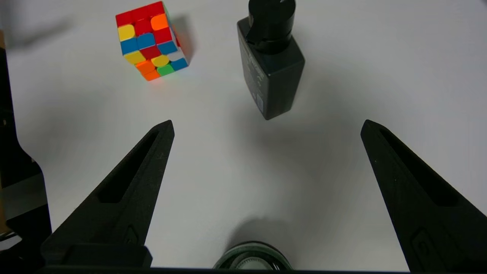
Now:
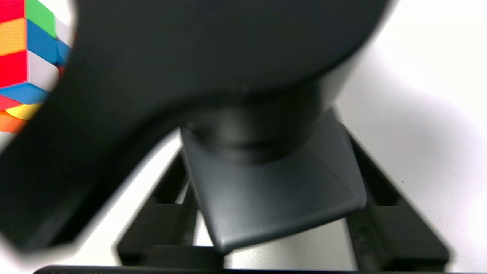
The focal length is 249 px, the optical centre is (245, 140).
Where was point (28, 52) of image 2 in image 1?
[169, 28]
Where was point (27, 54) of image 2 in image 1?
[169, 29]
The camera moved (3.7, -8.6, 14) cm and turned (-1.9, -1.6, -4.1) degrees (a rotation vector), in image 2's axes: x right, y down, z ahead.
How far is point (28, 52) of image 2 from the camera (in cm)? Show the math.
Same point in image 1: (169, 28)
Lens distortion: small
Corrected for the turn = (169, 28) rotated by (1.9, 1.6, 4.1) degrees = (184, 14)
Shift in x = 184 - 28 = 156 px
Pixels from centre = 184 - 245 = -61 px
Depth = (focal length * move right - pixels from centre * move ahead) / shift = (249 * 3.7 - (-61) * 14) / 156 = (921.3 - (-854)) / 156 = 1775.3 / 156 = 11.4 cm
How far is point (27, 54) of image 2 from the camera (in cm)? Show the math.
Same point in image 1: (169, 29)
Lens distortion: small
Corrected for the turn = (169, 29) rotated by (1.9, 1.6, 4.1) degrees = (184, 15)
Shift in x = 184 - 27 = 157 px
Pixels from centre = 184 - 245 = -61 px
Depth = (focal length * move right - pixels from centre * move ahead) / shift = (249 * 3.7 - (-61) * 14) / 157 = (921.3 - (-854)) / 157 = 1775.3 / 157 = 11.3 cm
